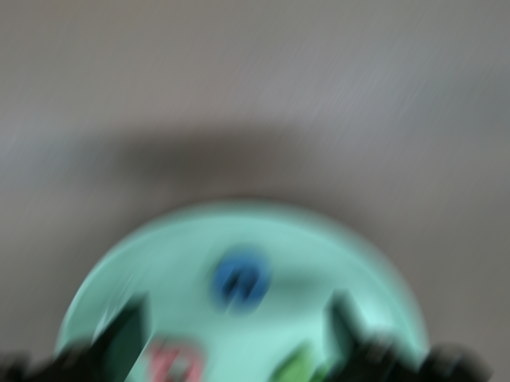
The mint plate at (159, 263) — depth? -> approx. 6.9 inches
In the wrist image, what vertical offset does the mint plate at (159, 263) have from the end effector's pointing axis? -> 0.7 inches up
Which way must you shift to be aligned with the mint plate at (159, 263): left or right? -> left
